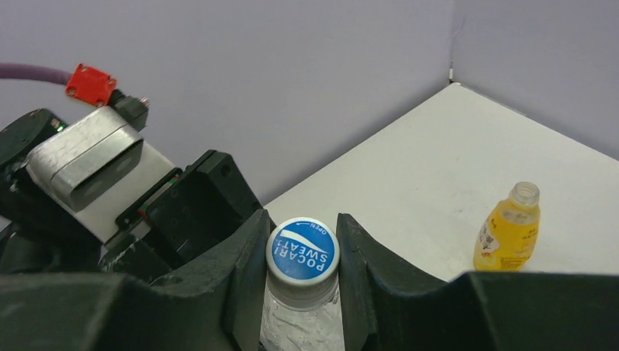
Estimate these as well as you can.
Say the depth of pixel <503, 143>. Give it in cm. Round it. 70
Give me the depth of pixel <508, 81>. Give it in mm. 730
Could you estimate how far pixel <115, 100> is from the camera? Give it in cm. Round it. 17
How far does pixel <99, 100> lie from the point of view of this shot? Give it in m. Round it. 0.17
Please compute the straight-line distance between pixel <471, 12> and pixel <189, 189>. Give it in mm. 752
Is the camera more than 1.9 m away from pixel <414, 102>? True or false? False
